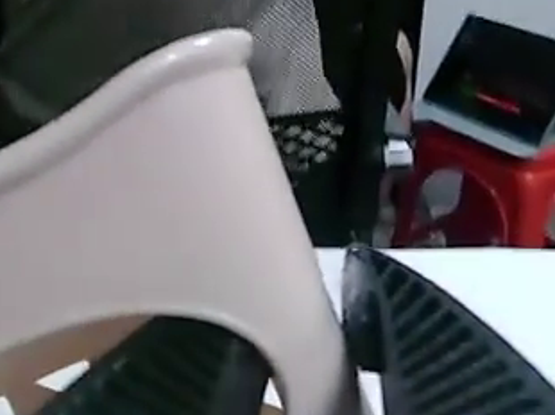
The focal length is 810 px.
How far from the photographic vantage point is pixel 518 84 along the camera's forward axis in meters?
1.290

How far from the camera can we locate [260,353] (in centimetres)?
13.7

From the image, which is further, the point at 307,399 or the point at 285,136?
the point at 285,136

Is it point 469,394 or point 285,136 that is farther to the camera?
point 285,136

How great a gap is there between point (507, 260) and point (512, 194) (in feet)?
2.769

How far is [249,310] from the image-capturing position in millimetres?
135

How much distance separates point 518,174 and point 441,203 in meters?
0.223

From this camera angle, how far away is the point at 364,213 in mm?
813

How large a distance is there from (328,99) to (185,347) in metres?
0.634

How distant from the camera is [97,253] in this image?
0.410ft

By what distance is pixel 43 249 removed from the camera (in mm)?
123

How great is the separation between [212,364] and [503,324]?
302 mm

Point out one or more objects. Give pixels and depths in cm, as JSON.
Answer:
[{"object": "red stool", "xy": [511, 190], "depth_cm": 124.8}]

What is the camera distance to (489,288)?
423mm

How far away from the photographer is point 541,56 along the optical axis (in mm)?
1284

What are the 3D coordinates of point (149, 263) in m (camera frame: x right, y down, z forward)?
(-0.019, 0.008, 0.127)

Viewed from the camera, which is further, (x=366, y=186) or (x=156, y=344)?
(x=366, y=186)

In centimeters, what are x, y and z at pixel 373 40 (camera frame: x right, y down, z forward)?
(8.4, -14.7, 70.0)
